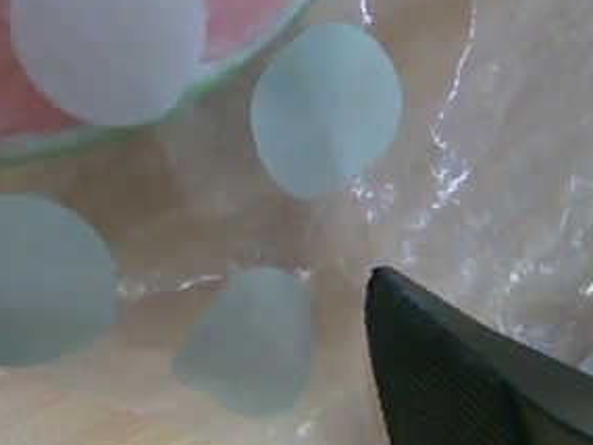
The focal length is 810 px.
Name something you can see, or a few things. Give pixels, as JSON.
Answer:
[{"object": "zip-top bag", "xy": [155, 109]}]

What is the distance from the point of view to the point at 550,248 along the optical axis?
18.4 cm

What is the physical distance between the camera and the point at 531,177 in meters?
0.181

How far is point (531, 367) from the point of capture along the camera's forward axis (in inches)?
4.15

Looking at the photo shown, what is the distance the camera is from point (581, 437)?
81 mm

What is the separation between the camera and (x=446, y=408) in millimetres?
115

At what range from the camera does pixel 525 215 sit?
0.182 m

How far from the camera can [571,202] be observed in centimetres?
18.4

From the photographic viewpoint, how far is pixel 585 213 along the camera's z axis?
0.186m
